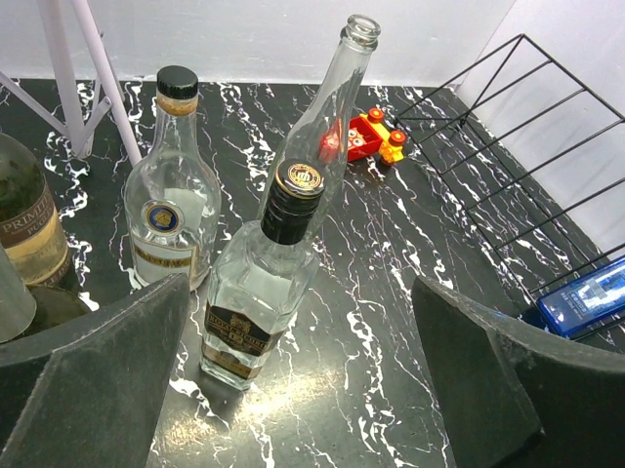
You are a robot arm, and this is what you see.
How far is the wine bottle at 315,140 from the end of the gripper fingers?
=> 252mm.
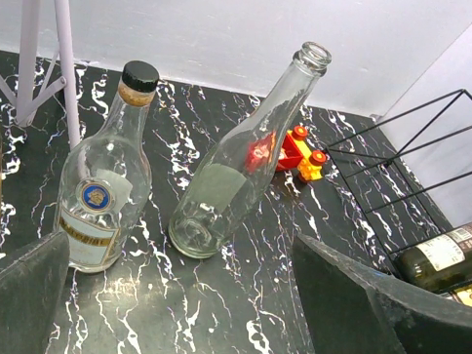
How far is the black cap at 140,75 from the end of the gripper fingers?
=> 181mm.
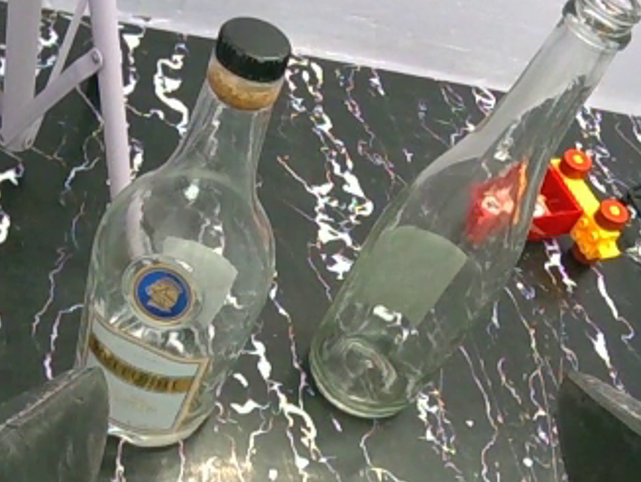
How far is the black cap at 252,48 from the end of the gripper fingers?
=> 180mm.
